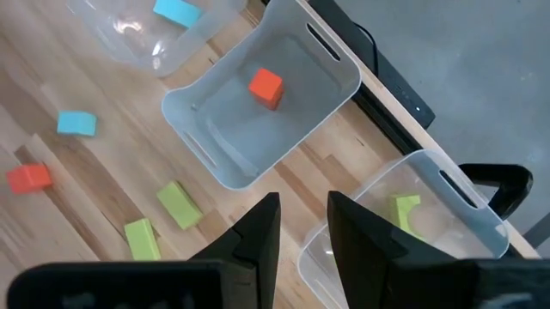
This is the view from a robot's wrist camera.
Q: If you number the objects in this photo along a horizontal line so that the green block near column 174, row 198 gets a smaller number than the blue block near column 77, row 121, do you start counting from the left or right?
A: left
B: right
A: B
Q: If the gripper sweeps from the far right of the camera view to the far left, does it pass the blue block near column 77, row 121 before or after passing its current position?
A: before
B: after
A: B
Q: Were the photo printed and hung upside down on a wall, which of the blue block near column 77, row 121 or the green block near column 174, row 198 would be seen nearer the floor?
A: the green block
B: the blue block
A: B
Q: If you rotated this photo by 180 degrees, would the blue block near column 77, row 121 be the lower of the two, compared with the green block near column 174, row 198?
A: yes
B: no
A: A
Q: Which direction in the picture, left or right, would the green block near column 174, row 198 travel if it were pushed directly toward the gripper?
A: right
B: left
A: A
